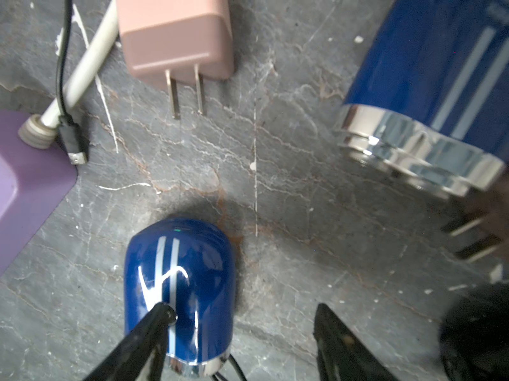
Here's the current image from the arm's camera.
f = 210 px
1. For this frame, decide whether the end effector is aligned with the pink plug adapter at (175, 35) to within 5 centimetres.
Nope
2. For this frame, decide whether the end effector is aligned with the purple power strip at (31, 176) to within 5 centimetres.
Nope
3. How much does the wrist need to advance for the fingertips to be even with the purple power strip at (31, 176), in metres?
Estimated 0.031 metres.
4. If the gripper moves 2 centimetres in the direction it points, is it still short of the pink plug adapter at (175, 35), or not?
Yep
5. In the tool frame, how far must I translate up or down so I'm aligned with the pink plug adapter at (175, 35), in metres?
It's 0.101 metres up in the gripper's frame.
